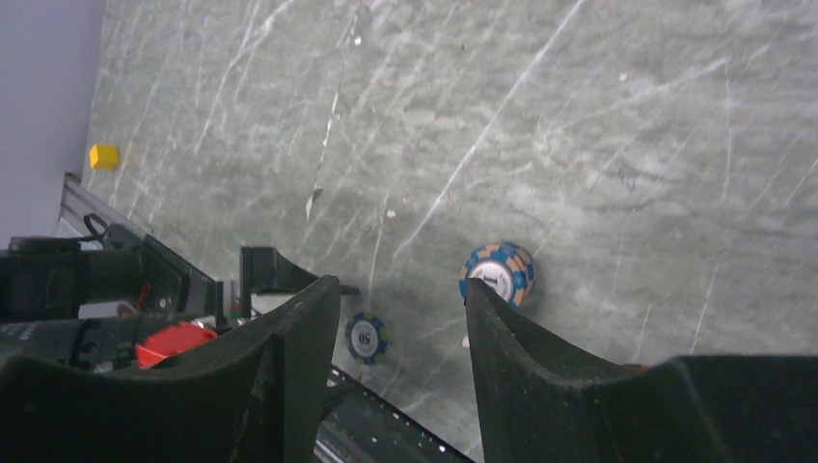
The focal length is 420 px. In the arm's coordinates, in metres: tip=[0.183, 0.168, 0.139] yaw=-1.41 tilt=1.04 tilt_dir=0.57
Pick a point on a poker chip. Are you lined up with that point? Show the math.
Poker chip: pixel (368, 340)
Going straight down, the gripper lands at: (513, 269)
Gap right in the image ≈ -0.124 m
Gap up in the image ≈ -0.058 m
Image right, in the arm's axes = (cos(yaw), sin(yaw)) = (cos(-1.41), sin(-1.41)) = (0.160, -0.987)
Image up, in the arm's axes = (-sin(yaw), cos(yaw)) = (0.987, 0.160)
Move = gap right × image right + gap up × image up = -0.124 × (0.160, -0.987) + (-0.058) × (0.987, 0.160) = (-0.077, 0.113) m
New position = tip + move = (0.183, 0.168) + (-0.077, 0.113) = (0.106, 0.281) m
Length of the move = √((-0.077)² + 0.113²) = 0.137 m
Lined up (within 0.02 m)? 0.137 ≥ 0.02, so no
